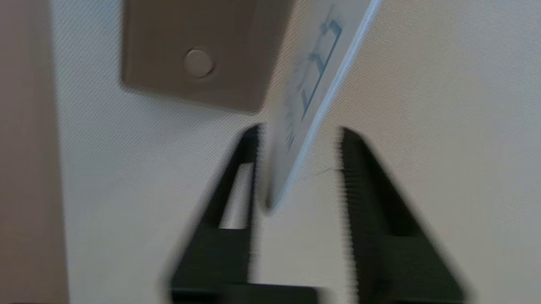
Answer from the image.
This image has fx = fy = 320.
Checking: how far is the spot at (x=91, y=132) from my camera right now? (Unit: centimeters) Round it.
Answer:
19 centimetres
From the camera, how far is the backplate seen at (x=199, y=41)? (Unit: centimeters) Round it.
Answer:
16 centimetres
The backplate seen at (x=199, y=41) is how far from the spot at (x=155, y=151)? (Unit: centimeters) Round it.
Answer:
7 centimetres
